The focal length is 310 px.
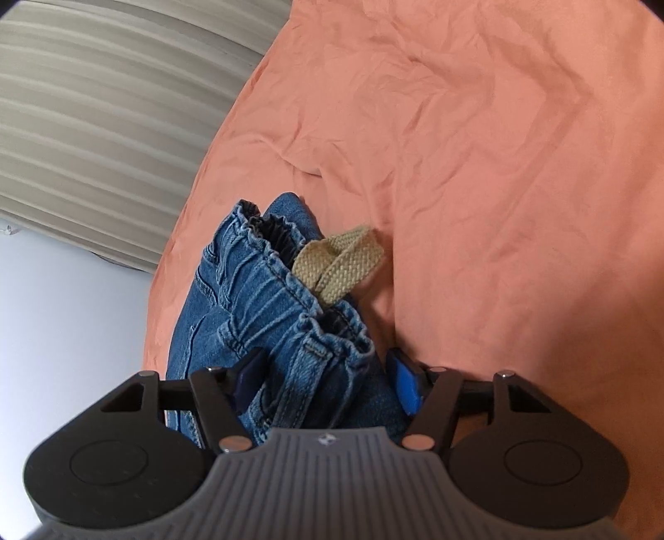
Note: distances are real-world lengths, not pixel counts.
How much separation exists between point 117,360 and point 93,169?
0.905 meters

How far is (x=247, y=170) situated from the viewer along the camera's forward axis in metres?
0.367

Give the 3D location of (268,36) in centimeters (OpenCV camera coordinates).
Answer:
(-24.3, -103.0, 98.0)

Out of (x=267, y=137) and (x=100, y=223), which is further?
(x=100, y=223)

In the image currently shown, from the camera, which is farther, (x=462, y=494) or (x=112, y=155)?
(x=112, y=155)

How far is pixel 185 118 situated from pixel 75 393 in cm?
126.3

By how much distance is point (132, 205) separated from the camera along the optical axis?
127.3 cm

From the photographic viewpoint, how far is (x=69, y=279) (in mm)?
1218

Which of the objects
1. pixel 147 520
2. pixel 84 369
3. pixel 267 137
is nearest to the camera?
pixel 147 520

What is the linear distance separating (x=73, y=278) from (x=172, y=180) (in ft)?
2.535

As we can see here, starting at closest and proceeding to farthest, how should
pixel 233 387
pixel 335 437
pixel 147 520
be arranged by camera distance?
pixel 147 520 < pixel 335 437 < pixel 233 387

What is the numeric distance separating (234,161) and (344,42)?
250 mm

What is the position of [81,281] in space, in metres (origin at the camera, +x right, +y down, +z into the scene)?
(-1.303, -0.011, 1.267)

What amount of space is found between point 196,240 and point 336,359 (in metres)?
0.436

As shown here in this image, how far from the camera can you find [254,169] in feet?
1.132

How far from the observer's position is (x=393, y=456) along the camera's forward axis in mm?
54

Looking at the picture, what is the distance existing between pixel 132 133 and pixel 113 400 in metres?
1.454

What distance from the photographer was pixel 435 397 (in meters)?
0.077

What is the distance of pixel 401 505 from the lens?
0.135ft

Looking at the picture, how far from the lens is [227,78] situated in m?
1.053

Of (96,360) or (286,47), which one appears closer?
(286,47)

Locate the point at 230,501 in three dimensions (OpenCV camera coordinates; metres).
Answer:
(-0.016, 0.037, 0.041)

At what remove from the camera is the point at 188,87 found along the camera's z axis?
102.3 centimetres
